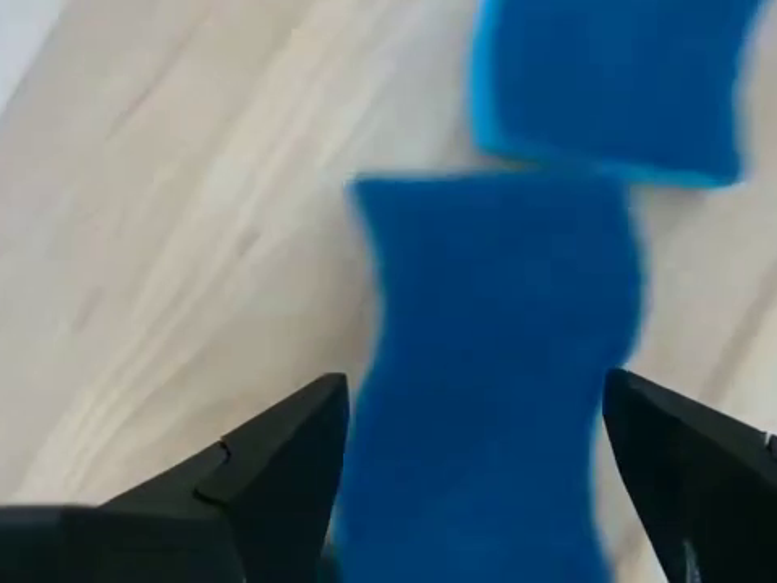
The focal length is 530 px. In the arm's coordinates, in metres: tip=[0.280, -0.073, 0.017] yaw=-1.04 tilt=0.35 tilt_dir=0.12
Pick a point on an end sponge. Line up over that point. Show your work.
End sponge: pixel (494, 373)
Where the gripper would land: (457, 374)
Offset right in the image ≈ 0.009 m
Offset up in the image ≈ 0.000 m
Image right, in the arm's axes = (cos(yaw), sin(yaw)) = (cos(-1.04), sin(-1.04)) = (0.506, -0.862)
Image up, in the arm's axes = (-sin(yaw), cos(yaw)) = (0.862, 0.506)
Move = offset right × image right + offset up × image up = 0.009 × (0.506, -0.862) + 0.000 × (0.862, 0.506) = (0.005, -0.008) m
Target = tip + move = (0.280, -0.073) + (0.005, -0.008) = (0.285, -0.081) m
Length of the move = √(0.005² + (-0.008)²) = 0.009 m
Lined up already (within 0.02 m)? 0.009 < 0.02, so yes
